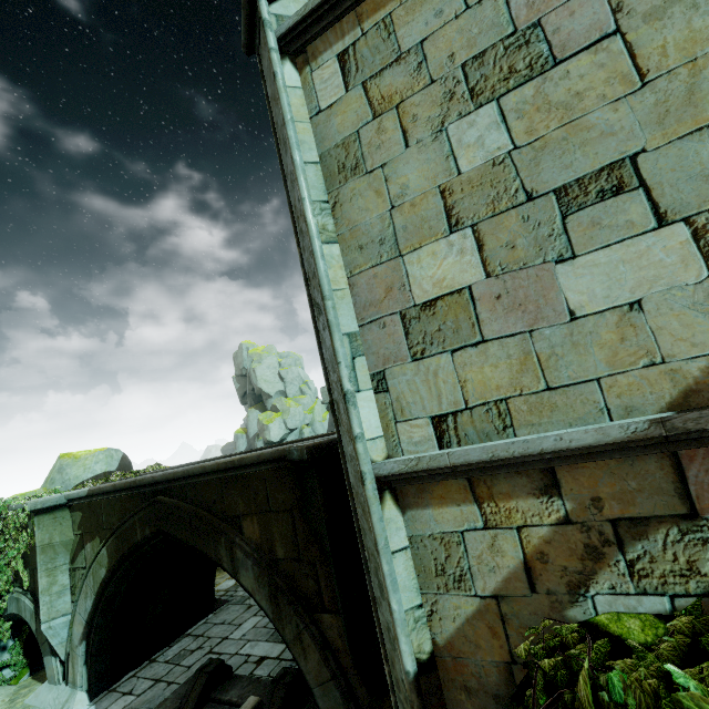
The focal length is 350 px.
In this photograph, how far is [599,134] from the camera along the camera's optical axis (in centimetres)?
248

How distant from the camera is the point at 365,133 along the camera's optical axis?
11.0ft

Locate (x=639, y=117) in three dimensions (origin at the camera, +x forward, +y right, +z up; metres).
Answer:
(2.38, 1.92, 1.59)

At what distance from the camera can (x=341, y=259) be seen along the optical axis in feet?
11.1

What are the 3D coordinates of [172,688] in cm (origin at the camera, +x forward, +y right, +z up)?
(849, -437, -800)

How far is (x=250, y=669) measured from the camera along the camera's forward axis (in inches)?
336

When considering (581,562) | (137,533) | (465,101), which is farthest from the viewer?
(137,533)

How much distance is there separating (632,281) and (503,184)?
1155 mm

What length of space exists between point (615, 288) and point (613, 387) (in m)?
0.66

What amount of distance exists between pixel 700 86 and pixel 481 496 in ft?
10.1

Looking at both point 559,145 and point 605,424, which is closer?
point 605,424

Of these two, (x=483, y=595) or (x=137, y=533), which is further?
(x=137, y=533)

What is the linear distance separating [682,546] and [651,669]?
747mm

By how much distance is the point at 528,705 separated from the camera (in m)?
1.92

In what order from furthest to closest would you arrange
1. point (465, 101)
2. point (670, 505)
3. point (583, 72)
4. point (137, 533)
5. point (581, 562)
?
1. point (137, 533)
2. point (465, 101)
3. point (583, 72)
4. point (581, 562)
5. point (670, 505)

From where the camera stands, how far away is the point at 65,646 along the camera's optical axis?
9.33 metres

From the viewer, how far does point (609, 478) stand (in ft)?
7.68

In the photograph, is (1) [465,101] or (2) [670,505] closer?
(2) [670,505]

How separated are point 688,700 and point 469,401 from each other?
175 cm

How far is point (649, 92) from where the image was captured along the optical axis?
2.37 metres

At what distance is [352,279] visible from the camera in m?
3.31

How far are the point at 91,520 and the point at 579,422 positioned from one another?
11473 mm

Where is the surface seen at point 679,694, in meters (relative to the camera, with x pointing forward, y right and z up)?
(1.48, 1.35, -1.41)
